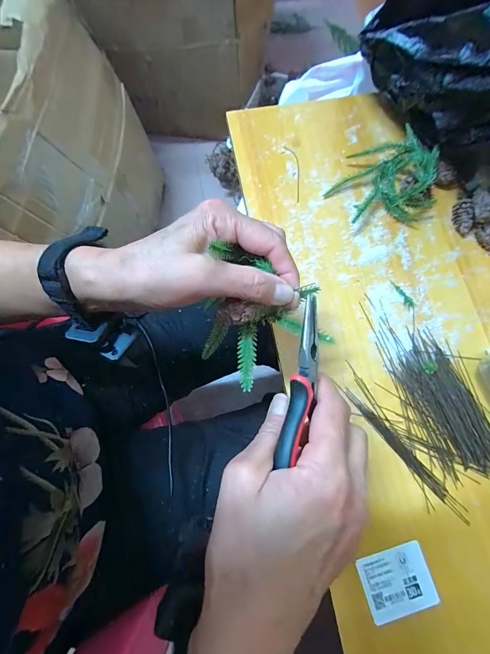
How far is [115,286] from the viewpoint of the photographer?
0.19 m

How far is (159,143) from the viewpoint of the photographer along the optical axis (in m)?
0.99

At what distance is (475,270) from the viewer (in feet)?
1.13

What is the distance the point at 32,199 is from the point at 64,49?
10.66 inches

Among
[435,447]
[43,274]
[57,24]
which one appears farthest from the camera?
[57,24]

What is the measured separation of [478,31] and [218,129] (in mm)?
834

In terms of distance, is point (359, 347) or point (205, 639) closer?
point (205, 639)

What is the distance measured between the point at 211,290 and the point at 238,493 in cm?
10.9

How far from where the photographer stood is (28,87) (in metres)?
0.48

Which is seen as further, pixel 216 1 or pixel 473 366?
pixel 216 1

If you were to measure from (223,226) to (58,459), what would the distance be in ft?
0.78

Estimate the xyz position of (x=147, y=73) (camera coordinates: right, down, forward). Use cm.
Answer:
(-24.6, -64.4, 79.3)

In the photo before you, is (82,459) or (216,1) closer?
(82,459)

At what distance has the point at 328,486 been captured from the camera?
153mm

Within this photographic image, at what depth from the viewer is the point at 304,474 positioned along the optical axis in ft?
0.51

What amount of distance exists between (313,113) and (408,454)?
415 mm

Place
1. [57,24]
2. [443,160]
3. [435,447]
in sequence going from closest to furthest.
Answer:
[435,447], [443,160], [57,24]

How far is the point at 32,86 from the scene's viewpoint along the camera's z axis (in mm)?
489

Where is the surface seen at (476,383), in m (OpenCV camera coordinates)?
(0.229, 0.056, 0.309)

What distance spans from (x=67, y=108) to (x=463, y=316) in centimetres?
69.6

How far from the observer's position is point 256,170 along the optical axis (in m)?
0.38

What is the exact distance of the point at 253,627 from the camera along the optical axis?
13.3 centimetres

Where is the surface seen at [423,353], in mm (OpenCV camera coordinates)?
(181, 27, 317)
